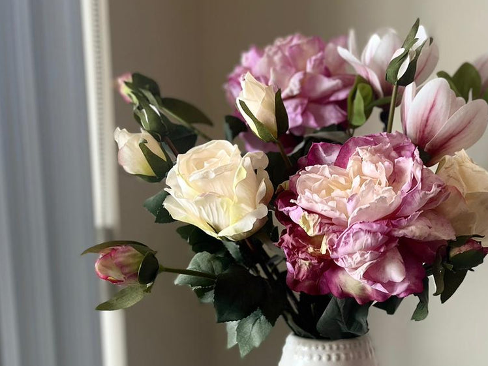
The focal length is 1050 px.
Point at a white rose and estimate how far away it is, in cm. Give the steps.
Pixel: (220, 190)
Opposite edges: (167, 176), (268, 202)
Span in pixels = √((268 - 167)² + (202 - 176)²) = 104 px
Physical span ≈ 8.6 cm
Depth = focal length · physical span / span in pixels = 1050 · 8.6 / 104 = 86.8 cm
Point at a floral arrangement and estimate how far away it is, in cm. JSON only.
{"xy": [331, 179], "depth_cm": 85.4}
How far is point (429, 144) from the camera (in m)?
0.894
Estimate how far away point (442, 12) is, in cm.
119.8
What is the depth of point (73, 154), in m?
1.143
